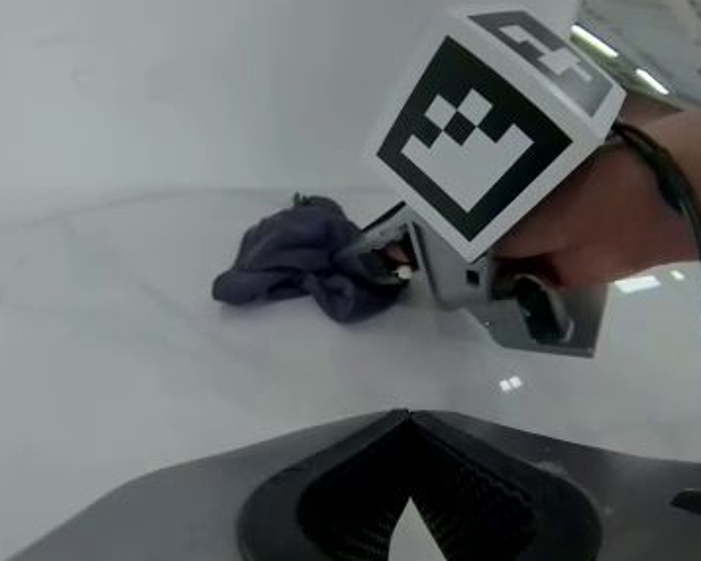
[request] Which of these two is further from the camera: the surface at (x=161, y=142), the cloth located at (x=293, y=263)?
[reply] surface at (x=161, y=142)
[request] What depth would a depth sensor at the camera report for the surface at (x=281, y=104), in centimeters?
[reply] 28.4
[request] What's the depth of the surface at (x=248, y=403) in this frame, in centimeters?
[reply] 16.8
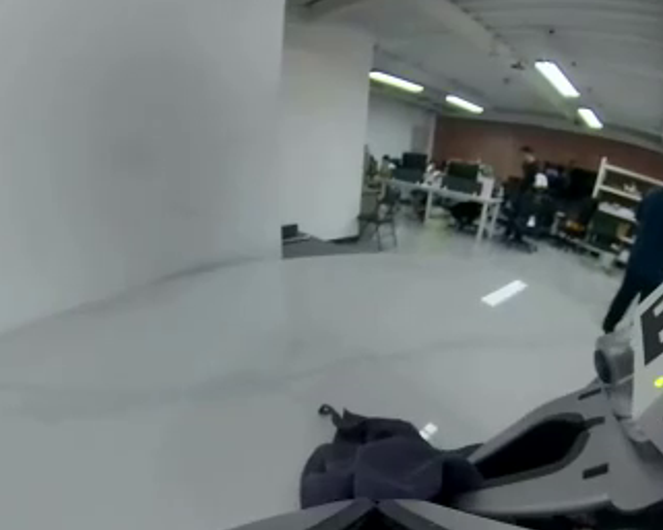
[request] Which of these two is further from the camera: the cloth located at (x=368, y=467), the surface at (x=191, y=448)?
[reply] surface at (x=191, y=448)
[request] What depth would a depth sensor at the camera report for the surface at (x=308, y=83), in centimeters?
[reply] 349.3
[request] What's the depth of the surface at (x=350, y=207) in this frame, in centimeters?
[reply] 437.1
